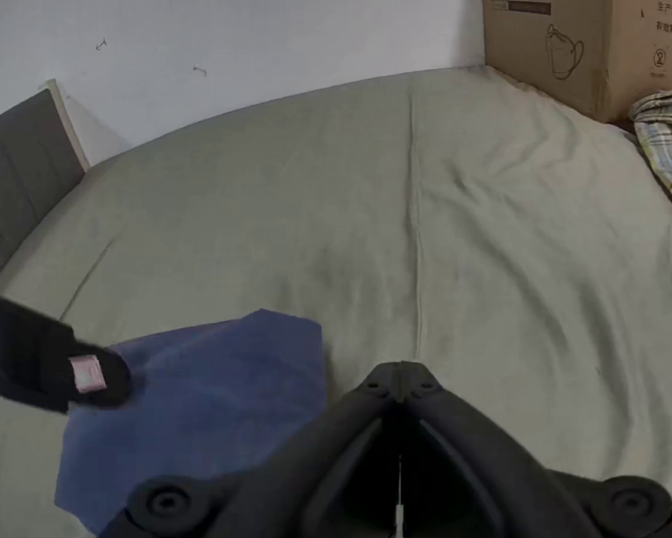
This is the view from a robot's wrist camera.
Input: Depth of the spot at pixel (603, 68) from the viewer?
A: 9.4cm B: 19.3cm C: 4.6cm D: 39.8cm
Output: D
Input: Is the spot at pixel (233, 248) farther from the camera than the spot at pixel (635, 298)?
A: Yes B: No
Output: A
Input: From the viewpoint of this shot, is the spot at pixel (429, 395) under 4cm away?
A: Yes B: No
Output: B
